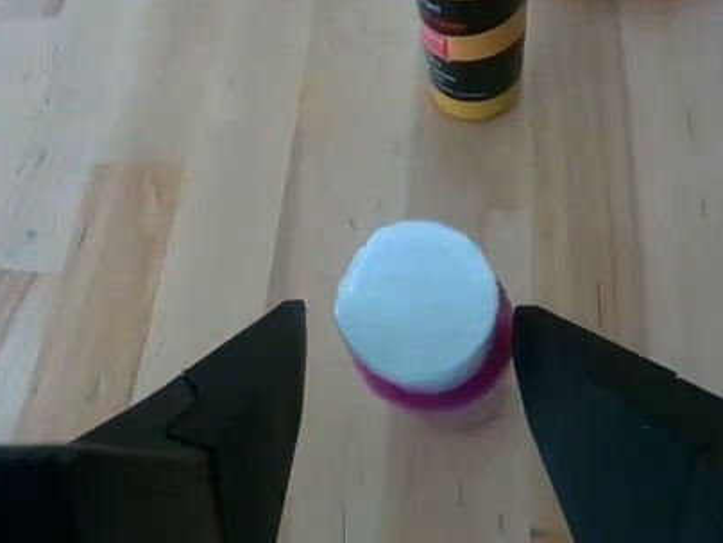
Moving the upright yellow bottle at x=469, y=9 so it sits at the small magenta bottle at x=423, y=328: farther from the camera, or closer to the camera? closer
For reaching the small magenta bottle at x=423, y=328, does the upright yellow bottle at x=469, y=9 go up or down in the picture? down
In what sideways direction, relative to this photo, does the upright yellow bottle at x=469, y=9 have to be moved to line up with the gripper? left
